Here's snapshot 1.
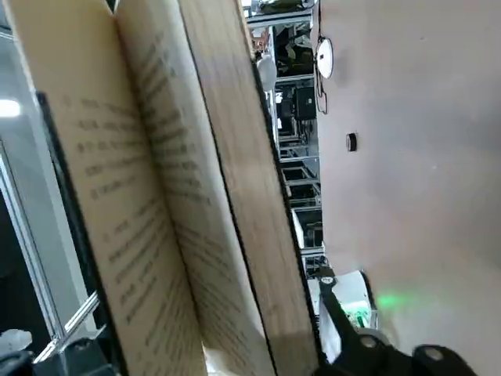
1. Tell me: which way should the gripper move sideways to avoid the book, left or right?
right
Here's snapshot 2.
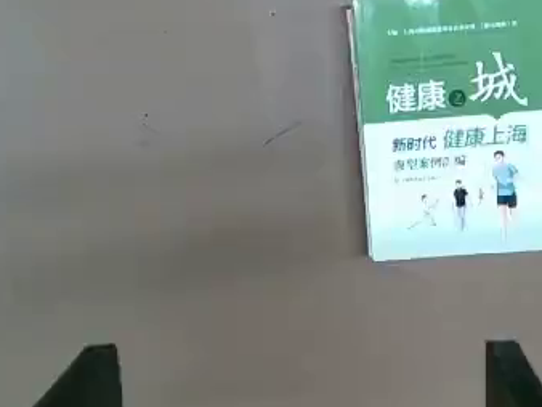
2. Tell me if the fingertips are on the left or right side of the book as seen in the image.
left
